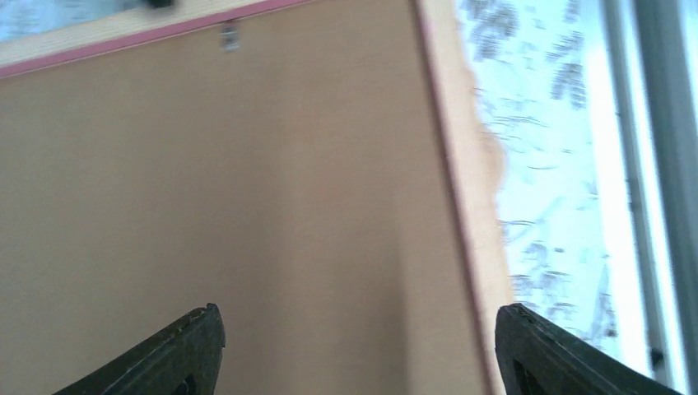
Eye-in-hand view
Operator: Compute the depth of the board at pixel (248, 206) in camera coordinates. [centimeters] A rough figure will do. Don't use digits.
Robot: Nineteen centimetres.
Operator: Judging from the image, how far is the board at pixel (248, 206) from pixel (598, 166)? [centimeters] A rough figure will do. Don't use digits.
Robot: Eighteen centimetres.
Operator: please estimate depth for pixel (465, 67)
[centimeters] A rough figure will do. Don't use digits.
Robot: Eighteen centimetres.
